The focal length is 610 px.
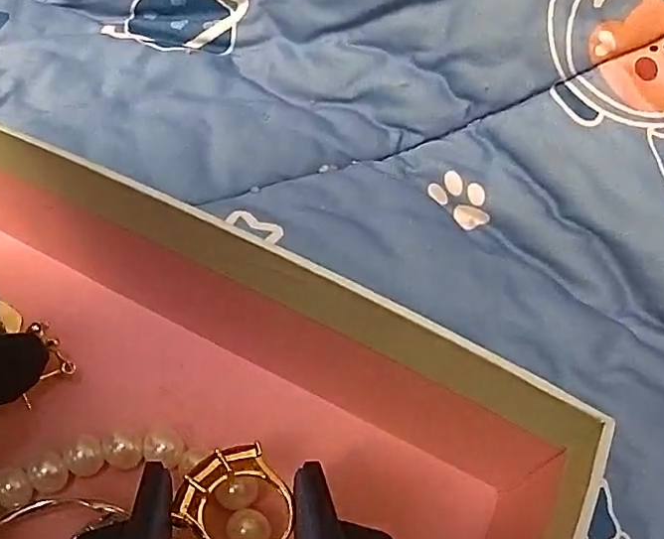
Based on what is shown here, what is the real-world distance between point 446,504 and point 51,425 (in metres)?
0.097

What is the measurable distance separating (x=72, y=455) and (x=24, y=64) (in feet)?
0.475

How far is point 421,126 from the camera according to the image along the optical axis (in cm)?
19.5

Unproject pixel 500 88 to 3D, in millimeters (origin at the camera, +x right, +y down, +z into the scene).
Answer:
(55, -58, 185)

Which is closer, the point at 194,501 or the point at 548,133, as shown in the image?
the point at 194,501

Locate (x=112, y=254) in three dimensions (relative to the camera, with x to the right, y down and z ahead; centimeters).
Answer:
(-5.1, -0.4, 13.8)

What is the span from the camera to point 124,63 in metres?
0.198

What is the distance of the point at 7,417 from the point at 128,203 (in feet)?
0.202

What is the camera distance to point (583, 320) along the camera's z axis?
0.570 feet

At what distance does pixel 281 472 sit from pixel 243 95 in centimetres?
12.5

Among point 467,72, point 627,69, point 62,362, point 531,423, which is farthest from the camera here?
point 467,72

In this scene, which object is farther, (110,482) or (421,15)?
(421,15)

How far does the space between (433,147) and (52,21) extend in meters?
0.151

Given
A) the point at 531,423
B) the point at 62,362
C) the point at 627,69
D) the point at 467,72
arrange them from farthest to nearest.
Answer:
the point at 467,72 > the point at 627,69 > the point at 62,362 > the point at 531,423

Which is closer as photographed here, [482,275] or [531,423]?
[531,423]

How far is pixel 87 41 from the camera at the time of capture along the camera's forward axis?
20.1cm

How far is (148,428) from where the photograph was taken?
0.440ft

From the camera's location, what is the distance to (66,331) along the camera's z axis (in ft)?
0.472

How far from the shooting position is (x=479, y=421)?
12.2 centimetres

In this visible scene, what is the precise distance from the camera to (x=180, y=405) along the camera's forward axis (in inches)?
5.48

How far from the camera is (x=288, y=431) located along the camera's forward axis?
0.141 metres

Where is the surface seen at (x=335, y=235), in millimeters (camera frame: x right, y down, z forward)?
(1, -9, 171)

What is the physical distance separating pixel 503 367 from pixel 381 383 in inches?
1.25
